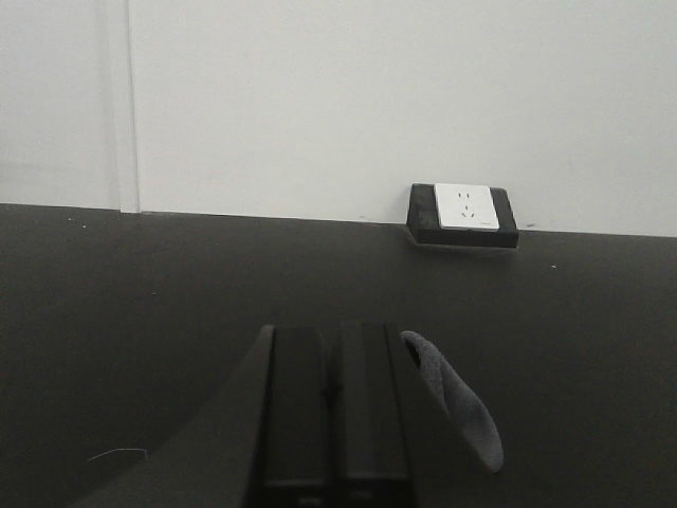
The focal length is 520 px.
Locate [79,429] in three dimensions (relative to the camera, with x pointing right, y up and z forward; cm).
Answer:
(-16.8, -13.4, 35.6)

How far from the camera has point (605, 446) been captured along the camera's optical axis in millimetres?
377

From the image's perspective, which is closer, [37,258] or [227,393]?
[227,393]

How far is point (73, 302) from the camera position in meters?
0.527

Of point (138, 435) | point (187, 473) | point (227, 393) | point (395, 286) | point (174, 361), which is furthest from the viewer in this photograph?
point (395, 286)

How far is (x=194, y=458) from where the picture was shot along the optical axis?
0.072 metres

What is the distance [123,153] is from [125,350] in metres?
0.419

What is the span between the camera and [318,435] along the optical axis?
0.085m

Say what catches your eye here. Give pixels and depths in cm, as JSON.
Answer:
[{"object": "plain white wall", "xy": [339, 95], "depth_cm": 77.3}, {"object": "smooth black tabletop", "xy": [159, 308], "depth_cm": 52.4}, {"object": "black rectangular box", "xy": [425, 217], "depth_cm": 77.0}]

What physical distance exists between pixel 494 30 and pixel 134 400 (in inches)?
26.41

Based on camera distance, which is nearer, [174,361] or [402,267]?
[174,361]

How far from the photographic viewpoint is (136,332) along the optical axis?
479mm

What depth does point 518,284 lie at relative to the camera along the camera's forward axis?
0.648 metres

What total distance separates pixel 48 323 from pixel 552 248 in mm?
668

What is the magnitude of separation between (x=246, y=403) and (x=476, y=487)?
0.125 ft

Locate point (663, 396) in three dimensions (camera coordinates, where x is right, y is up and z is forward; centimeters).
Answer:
(28.4, -13.9, 44.3)

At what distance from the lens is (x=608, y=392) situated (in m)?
0.444

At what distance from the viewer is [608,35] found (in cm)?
76.2
